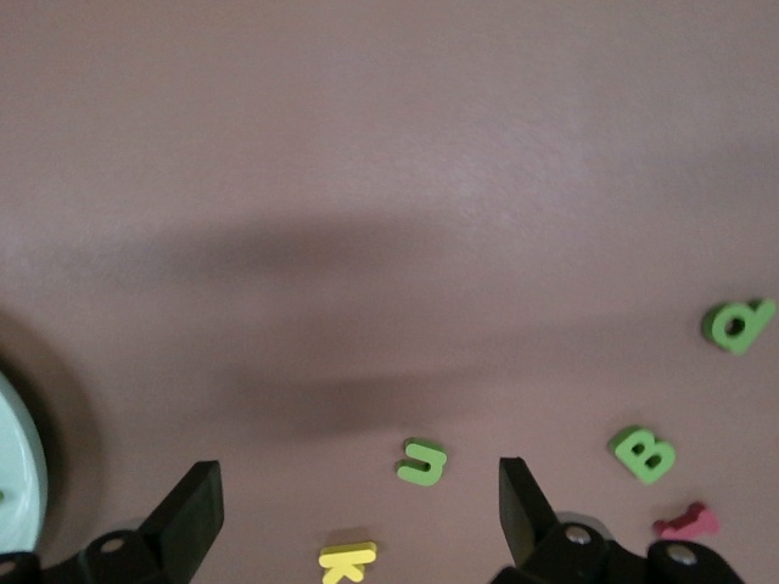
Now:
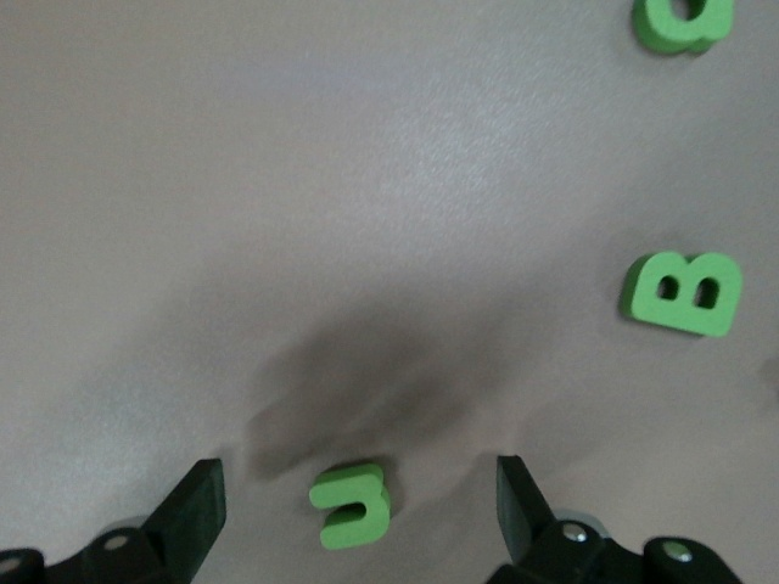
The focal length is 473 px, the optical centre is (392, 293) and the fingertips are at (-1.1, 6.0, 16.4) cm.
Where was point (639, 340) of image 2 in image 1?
[608, 462]
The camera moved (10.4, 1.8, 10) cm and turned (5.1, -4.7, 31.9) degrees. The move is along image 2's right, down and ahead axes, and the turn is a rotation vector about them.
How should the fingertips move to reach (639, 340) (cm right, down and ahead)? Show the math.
Same point in image 1: (608, 462)
Lens distortion: small
Corrected for the turn = (608, 462) rotated by (-5.1, 4.7, -31.9) degrees = (735, 355)
Shift in x = 735 - 639 = 96 px
Pixels from centre = 735 - 392 = 343 px
Depth = (focal length * move right - pixels from centre * move ahead) / shift = (473 * 10.4 - 343 * 10) / 96 = (4919.2 - 3430) / 96 = 1489.2 / 96 = 15.5 cm
Right of the camera = (x - centre x) * depth / focal length = (639 - 392) * 15.5 / 473 = 8.1 cm
Down from the camera = (y - centre y) * depth / focal length = (340 - 293) * 15.5 / 473 = 1.5 cm
From the fingertips = (right, down, depth) - fingertips = (8.1, 1.5, 15.5) - (-1.1, 6.0, 16.4) = (9.2, -4.5, -0.9) cm
Is that point where the fingertips would close? no
